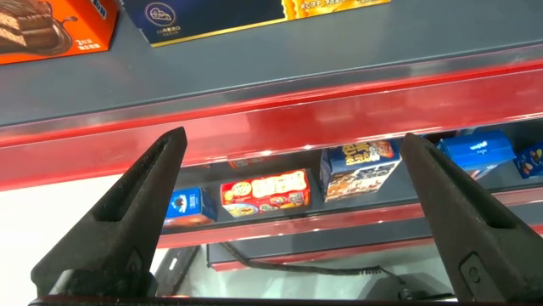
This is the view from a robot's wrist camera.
What's the depth of the point at (112, 93) in this frame?
A) 9 inches B) 6 inches
Answer: B) 6 inches
What's the depth of the point at (432, 117) in this frame?
A) 7 inches B) 14 inches
Answer: A) 7 inches
What's the depth of the point at (316, 255) in this frame?
A) 22 inches B) 33 inches C) 10 inches D) 15 inches
Answer: B) 33 inches
What's the depth of the point at (32, 150) in this frame?
A) 4 inches B) 7 inches
Answer: B) 7 inches
What's the depth of the point at (263, 14) in this frame?
A) 14 inches B) 6 inches
Answer: B) 6 inches
What's the depth of the point at (336, 280) in this frame?
A) 35 inches B) 133 inches C) 68 inches
Answer: A) 35 inches
